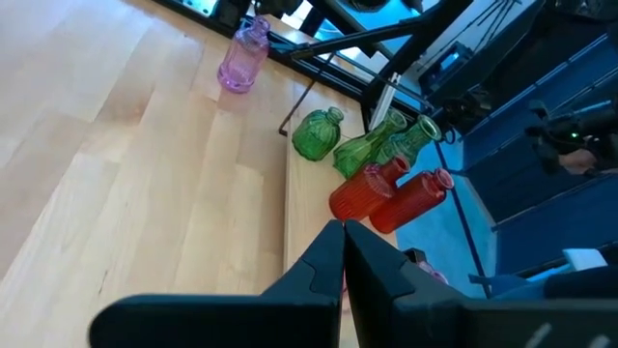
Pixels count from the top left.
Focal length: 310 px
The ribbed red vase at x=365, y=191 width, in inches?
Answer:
2.2
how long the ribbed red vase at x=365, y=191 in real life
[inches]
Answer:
3.6
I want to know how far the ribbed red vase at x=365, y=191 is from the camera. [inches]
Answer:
17.2
